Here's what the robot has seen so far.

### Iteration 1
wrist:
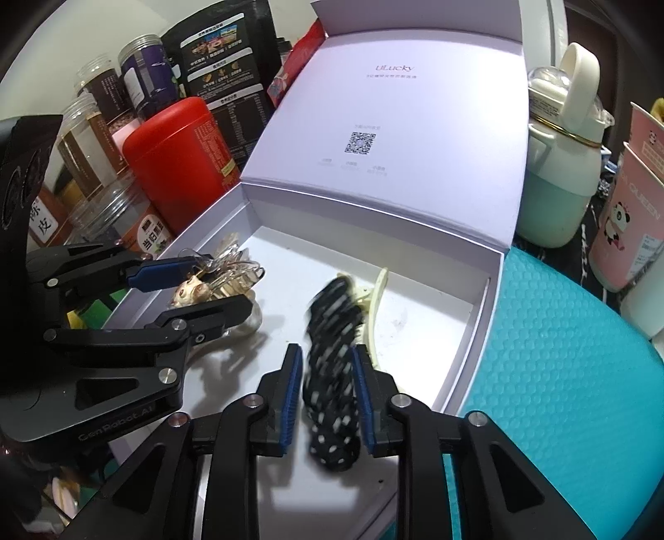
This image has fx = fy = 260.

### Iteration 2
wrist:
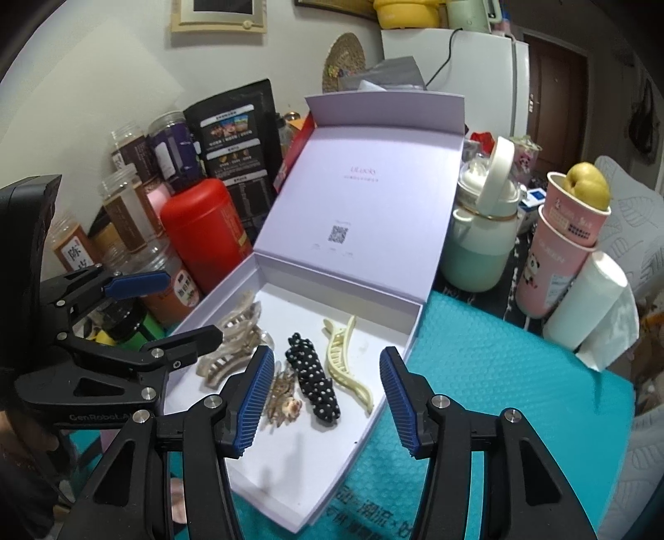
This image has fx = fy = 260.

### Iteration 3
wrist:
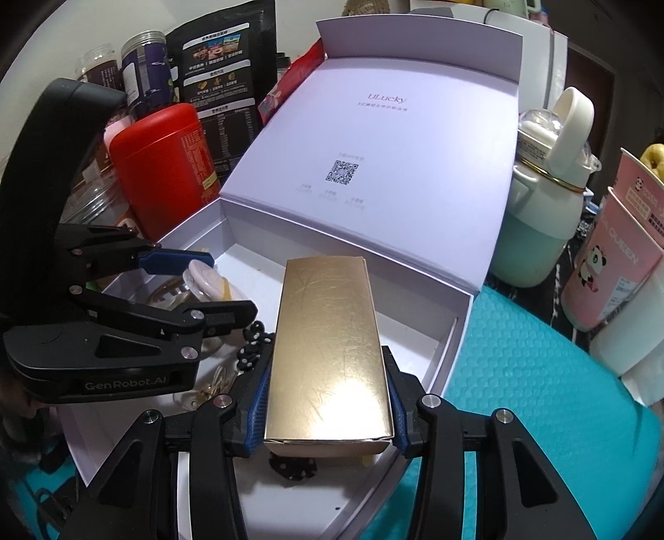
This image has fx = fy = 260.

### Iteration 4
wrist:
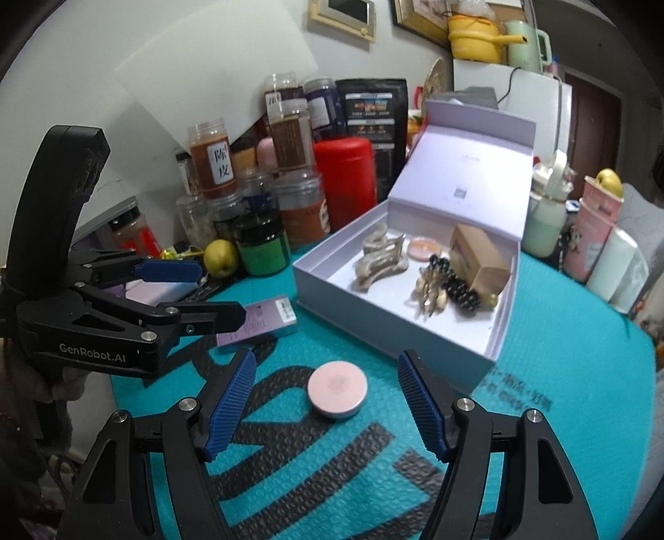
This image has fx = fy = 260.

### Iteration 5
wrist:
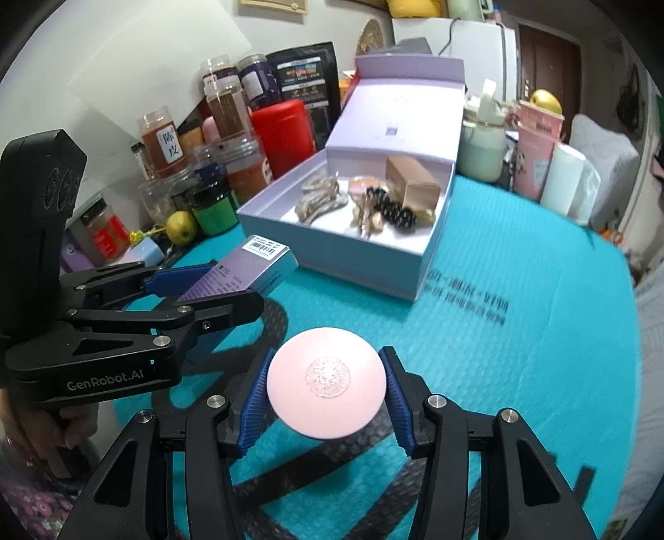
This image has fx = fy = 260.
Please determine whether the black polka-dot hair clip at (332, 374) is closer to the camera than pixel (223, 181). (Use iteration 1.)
yes
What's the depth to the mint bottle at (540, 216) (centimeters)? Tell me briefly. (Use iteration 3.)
13.9 cm from the camera.
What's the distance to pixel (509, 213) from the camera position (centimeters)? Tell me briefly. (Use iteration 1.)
About 11.1 cm from the camera.
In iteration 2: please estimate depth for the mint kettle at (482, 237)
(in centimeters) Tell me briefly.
Looks like 23.7 cm.
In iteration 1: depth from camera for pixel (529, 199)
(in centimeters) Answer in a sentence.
The camera is 15.2 cm from pixel (529, 199).
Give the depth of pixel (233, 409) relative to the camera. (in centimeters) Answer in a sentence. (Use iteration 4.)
The camera is 8.4 cm from pixel (233, 409).
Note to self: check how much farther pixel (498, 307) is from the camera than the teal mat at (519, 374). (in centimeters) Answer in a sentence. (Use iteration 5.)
The gap is 4.8 cm.
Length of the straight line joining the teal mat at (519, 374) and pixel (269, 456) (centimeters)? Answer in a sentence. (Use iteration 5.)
It comes to 21.4 cm.
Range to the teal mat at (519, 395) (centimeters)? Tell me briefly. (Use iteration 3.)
Estimated at 12.8 cm.
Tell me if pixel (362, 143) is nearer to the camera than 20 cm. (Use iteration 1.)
yes
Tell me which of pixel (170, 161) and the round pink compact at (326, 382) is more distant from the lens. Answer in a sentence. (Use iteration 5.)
That's pixel (170, 161).
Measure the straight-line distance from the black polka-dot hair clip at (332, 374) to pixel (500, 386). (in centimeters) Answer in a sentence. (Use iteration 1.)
That's roughly 10.6 cm.
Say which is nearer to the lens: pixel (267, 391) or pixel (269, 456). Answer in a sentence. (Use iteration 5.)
The nearer one is pixel (267, 391).
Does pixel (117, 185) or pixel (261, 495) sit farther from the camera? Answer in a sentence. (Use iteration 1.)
That's pixel (117, 185).
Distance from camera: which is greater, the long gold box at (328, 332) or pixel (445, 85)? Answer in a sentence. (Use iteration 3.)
I think pixel (445, 85).
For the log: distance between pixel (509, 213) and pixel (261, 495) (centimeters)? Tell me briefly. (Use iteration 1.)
Straight line: 21.8 cm.
